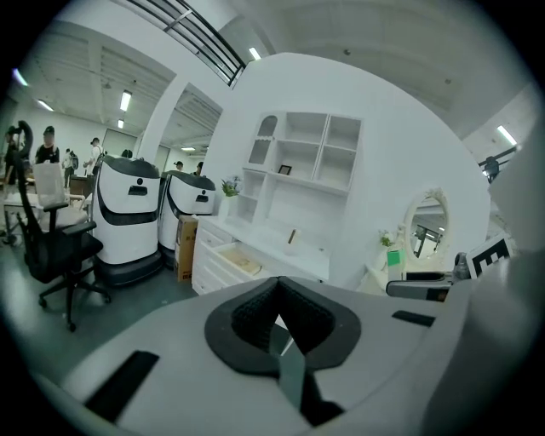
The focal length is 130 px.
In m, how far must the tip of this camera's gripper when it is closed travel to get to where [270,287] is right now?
0.020

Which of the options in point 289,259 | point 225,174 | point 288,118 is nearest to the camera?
point 289,259

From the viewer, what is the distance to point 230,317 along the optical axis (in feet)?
0.182

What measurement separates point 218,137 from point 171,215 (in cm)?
140.2

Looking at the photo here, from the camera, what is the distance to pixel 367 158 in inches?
38.48

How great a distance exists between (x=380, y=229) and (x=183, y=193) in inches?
74.24

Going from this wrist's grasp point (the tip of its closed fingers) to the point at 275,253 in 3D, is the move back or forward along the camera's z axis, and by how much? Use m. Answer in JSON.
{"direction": "forward", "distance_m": 0.604}

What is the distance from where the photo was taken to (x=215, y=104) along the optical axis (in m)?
1.647

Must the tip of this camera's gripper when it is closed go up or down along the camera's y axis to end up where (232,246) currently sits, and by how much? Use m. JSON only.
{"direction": "down", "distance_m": 0.135}

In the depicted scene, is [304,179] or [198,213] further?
[198,213]

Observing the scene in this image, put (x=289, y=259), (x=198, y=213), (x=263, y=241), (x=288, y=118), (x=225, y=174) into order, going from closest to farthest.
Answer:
1. (x=289, y=259)
2. (x=263, y=241)
3. (x=288, y=118)
4. (x=198, y=213)
5. (x=225, y=174)

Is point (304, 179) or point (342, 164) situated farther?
point (342, 164)

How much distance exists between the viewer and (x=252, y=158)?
45.89 inches

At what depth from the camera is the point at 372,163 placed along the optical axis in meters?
0.961

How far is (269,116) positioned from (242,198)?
0.898 m

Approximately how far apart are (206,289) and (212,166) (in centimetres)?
164.9

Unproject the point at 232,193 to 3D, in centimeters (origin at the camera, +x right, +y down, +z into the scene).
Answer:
(-31.1, -17.1, 92.3)

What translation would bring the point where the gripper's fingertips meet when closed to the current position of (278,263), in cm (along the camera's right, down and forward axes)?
(1.1, 22.4, 62.2)

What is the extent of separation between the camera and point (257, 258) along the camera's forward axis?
79.3 cm

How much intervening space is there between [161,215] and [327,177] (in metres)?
1.783

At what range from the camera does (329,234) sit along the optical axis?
112.4 centimetres

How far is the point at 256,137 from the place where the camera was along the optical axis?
1143 millimetres

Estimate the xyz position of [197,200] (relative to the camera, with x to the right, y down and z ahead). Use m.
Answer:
(-0.834, -0.173, 1.257)

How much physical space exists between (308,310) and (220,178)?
186.9cm

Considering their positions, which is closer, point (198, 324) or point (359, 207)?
point (198, 324)

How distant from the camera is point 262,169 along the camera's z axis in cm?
111.0

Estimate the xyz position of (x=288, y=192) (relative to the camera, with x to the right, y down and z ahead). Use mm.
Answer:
(136, -241, 1284)
